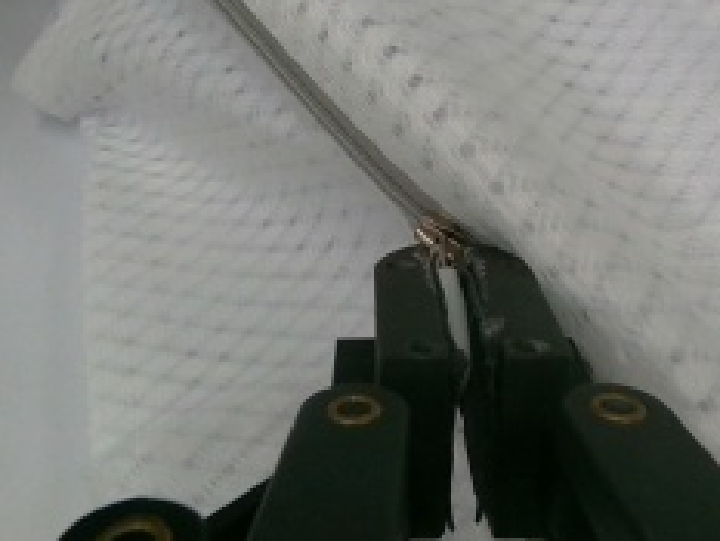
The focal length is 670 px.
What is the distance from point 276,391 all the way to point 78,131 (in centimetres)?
10.7

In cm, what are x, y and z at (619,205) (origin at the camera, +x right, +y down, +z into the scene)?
(4.4, -1.1, 11.1)

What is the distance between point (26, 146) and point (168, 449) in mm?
107

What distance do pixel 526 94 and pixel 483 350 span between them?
0.06m

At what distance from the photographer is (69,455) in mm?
158

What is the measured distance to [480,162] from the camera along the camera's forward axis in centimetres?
10.0

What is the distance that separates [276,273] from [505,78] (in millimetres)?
63

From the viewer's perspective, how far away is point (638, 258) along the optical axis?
0.10 meters

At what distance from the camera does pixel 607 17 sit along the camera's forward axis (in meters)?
0.15

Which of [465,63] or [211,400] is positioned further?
[211,400]

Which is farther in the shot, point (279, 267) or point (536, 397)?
point (279, 267)

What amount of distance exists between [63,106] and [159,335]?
0.08 meters

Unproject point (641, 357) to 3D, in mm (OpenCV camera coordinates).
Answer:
(40, 12, 93)

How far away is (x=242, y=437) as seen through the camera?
0.455 ft

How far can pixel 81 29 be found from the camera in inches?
6.92

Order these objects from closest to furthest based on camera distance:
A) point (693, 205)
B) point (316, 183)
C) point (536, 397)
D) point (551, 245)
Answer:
point (536, 397)
point (551, 245)
point (693, 205)
point (316, 183)

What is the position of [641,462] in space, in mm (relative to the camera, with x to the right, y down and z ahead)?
(26, 18, 60)

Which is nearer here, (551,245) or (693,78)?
(551,245)

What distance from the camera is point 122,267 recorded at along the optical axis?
171mm

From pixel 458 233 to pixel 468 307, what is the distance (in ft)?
0.06

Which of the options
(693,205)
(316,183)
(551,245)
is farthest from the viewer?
(316,183)

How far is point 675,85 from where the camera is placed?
13.7cm

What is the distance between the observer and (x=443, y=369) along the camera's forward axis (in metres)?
0.07
